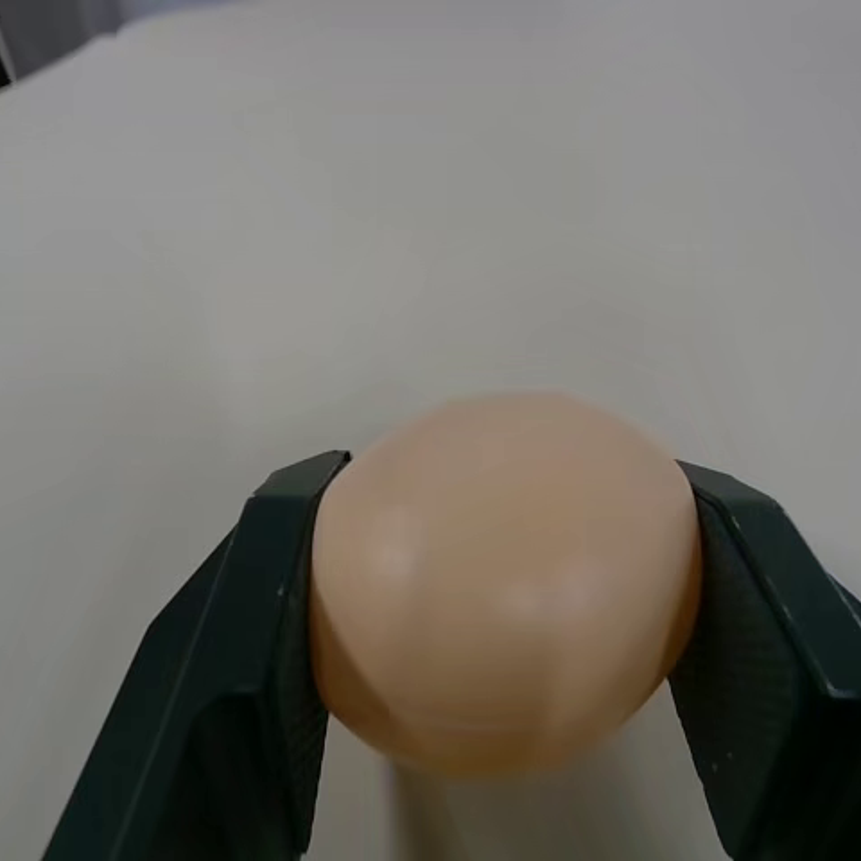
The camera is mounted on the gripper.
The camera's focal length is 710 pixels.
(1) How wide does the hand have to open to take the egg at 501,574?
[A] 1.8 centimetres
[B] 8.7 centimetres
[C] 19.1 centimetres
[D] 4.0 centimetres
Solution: D
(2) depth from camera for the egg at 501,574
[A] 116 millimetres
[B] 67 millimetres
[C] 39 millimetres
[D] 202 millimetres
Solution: B
